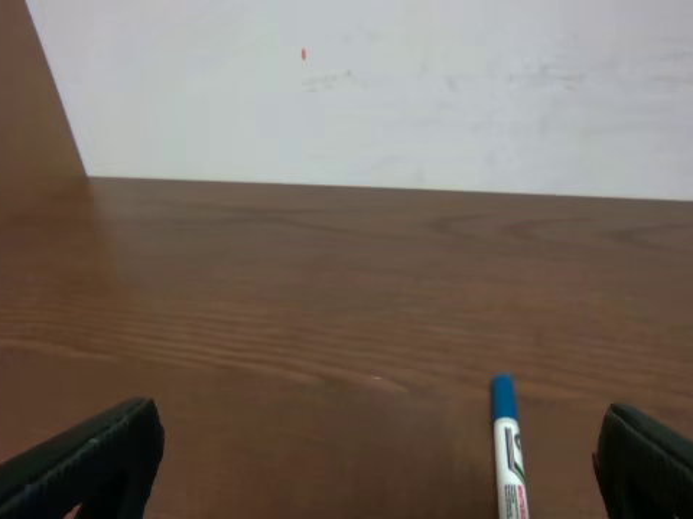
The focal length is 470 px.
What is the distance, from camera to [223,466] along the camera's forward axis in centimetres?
28.0

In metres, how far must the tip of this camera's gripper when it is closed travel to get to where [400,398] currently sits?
0.229

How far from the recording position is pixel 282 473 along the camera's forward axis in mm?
272

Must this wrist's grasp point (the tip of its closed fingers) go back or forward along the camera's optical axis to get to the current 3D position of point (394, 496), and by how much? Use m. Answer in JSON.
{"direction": "forward", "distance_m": 0.159}

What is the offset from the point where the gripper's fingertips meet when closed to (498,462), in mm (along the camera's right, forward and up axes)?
(79, 156, -77)

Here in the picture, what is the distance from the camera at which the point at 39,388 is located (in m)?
0.348

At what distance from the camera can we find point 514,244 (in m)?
0.480

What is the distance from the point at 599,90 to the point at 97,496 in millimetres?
584

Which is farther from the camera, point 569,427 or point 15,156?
point 15,156

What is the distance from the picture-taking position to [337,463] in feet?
0.903

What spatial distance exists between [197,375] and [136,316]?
0.108 meters

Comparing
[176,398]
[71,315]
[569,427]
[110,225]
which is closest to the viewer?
[569,427]

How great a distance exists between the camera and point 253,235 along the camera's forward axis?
1.762 feet

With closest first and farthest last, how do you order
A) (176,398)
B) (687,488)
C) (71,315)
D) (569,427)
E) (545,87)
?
(687,488) → (569,427) → (176,398) → (71,315) → (545,87)

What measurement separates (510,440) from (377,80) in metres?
0.446

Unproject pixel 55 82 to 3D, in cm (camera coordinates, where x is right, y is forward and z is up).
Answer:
(-41.0, 68.3, 25.0)

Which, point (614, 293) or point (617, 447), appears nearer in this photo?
point (617, 447)

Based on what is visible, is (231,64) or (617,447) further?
(231,64)

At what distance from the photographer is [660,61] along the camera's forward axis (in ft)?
1.569

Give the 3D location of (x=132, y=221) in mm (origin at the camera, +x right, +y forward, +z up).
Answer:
(-264, 594, 47)

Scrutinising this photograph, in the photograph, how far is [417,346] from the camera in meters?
0.357

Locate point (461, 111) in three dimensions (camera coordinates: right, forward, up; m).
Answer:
(0.139, 0.558, 0.178)

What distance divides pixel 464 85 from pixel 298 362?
1.251 ft

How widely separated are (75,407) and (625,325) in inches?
16.27

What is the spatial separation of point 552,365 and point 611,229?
242 millimetres

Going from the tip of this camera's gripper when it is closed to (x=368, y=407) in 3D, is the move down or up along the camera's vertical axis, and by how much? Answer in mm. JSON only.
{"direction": "down", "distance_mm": 64}

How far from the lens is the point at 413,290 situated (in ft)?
1.388
